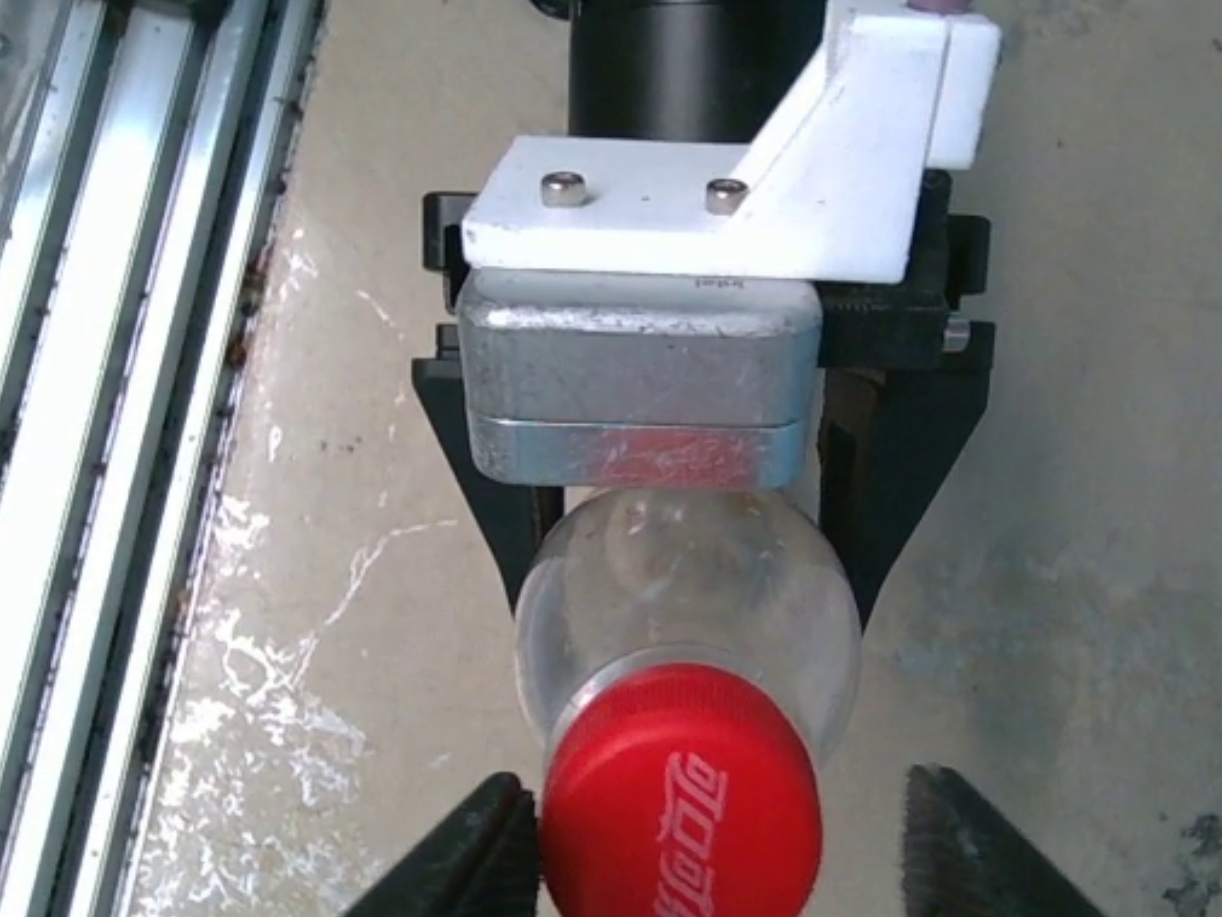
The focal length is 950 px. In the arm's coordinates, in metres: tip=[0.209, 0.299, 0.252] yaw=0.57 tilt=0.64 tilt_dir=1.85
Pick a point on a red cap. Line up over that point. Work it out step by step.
Red cap: pixel (681, 852)
Where the gripper would land: (724, 818)
Gap right in the image ≈ -0.004 m
Gap up in the image ≈ -0.003 m
Image right, in the arm's axes = (cos(yaw), sin(yaw)) = (cos(0.57), sin(0.57)) = (0.842, 0.540)
Image up, in the arm's axes = (-sin(yaw), cos(yaw)) = (-0.540, 0.842)
Move = gap right * image right + gap up * image up = -0.004 * (0.842, 0.540) + (-0.003) * (-0.540, 0.842) = (-0.002, -0.005) m
Target = tip + move = (0.209, 0.299) + (-0.002, -0.005) = (0.207, 0.294) m
Length of the move = sqrt((-0.002)^2 + (-0.005)^2) = 0.005 m
Lined up to begin with (within 0.02 m)? 0.005 < 0.02, so yes
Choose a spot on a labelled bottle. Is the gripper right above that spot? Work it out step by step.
Labelled bottle: pixel (661, 647)
Where the gripper would land: (724, 818)
Gap right in the image ≈ -0.004 m
Gap up in the image ≈ 0.017 m
Image right, in the arm's axes = (cos(yaw), sin(yaw)) = (cos(0.57), sin(0.57)) = (0.842, 0.540)
Image up, in the arm's axes = (-sin(yaw), cos(yaw)) = (-0.540, 0.842)
Move = gap right * image right + gap up * image up = -0.004 * (0.842, 0.540) + 0.017 * (-0.540, 0.842) = (-0.013, 0.012) m
Target = tip + move = (0.209, 0.299) + (-0.013, 0.012) = (0.196, 0.311) m
Length of the move = sqrt((-0.013)^2 + 0.012^2) = 0.018 m
Lined up (within 0.02 m)? 0.018 < 0.02, so yes
